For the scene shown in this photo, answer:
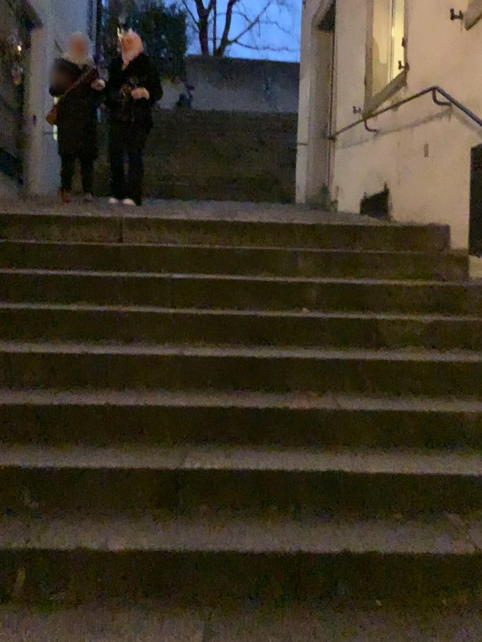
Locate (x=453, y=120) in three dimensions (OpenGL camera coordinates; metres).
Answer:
(1.29, 1.22, -4.09)

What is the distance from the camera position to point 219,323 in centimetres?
335

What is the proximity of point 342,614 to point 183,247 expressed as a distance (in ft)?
7.94

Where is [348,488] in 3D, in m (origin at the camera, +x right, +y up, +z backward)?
(0.39, -0.61, -2.46)

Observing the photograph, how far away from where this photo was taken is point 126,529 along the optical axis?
87.9 inches

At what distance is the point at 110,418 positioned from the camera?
275 cm

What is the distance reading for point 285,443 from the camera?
2624 millimetres

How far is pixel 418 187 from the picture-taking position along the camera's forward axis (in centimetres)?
466

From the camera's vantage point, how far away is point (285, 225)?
13.8 ft

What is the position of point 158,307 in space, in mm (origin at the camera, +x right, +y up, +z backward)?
(-416, 69, -3427)

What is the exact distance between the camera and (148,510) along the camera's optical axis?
7.67 ft

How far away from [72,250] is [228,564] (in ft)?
7.51

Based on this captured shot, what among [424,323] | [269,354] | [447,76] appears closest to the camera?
[269,354]

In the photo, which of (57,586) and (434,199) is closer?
(57,586)

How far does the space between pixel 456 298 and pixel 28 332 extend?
2210mm

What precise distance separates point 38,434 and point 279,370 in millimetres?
1067

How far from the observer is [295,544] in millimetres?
2162

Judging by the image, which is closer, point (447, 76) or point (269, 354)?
point (269, 354)

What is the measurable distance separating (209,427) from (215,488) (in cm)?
32

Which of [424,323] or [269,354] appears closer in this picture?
[269,354]

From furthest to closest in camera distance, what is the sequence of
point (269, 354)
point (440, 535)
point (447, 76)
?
point (447, 76) > point (269, 354) > point (440, 535)

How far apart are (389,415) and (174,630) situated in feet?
4.16

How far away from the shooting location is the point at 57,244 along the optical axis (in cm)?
396
